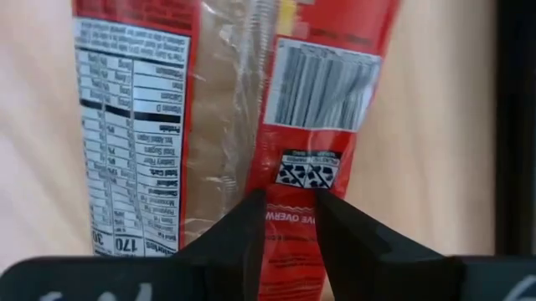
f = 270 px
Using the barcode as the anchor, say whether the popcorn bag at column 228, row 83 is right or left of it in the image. left
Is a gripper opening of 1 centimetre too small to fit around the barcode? yes
